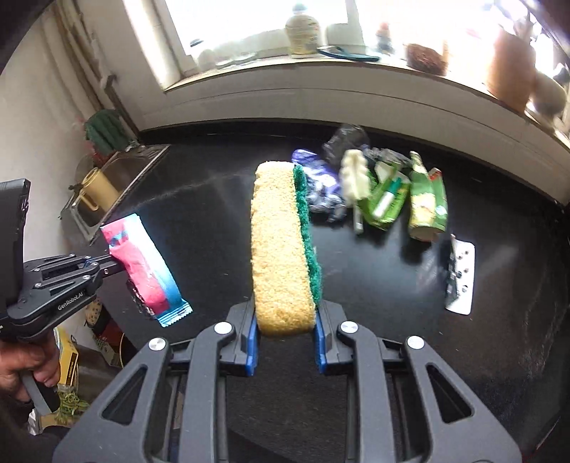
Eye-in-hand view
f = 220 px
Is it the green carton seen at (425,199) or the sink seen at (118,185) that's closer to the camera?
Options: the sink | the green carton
the green carton
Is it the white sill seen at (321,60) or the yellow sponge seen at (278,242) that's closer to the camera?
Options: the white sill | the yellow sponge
the yellow sponge
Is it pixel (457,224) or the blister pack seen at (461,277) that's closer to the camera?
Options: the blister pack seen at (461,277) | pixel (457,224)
the blister pack seen at (461,277)
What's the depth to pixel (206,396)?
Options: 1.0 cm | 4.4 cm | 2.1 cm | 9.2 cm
4.4 cm
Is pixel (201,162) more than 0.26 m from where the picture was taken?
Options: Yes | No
Yes
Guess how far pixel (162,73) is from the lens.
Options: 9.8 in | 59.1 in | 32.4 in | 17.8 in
17.8 in
